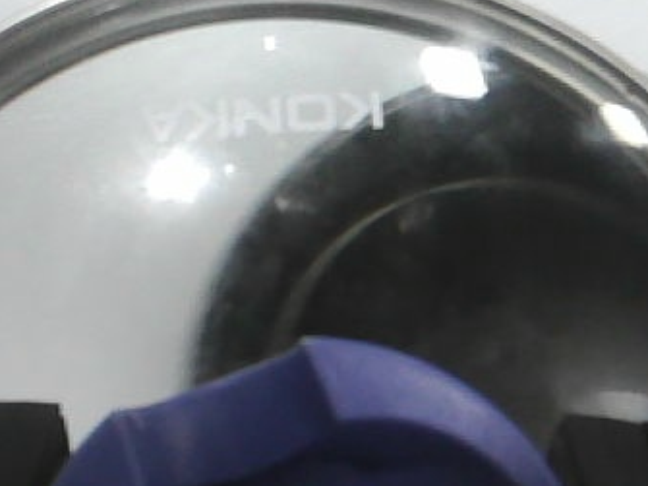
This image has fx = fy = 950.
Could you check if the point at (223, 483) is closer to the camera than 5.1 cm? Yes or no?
No
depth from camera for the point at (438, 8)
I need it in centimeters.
26.4 cm
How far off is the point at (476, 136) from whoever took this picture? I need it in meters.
0.258 m
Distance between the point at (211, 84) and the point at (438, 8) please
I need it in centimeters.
7.0 cm
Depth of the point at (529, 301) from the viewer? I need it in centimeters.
26.2 cm
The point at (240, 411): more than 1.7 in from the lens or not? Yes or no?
Yes
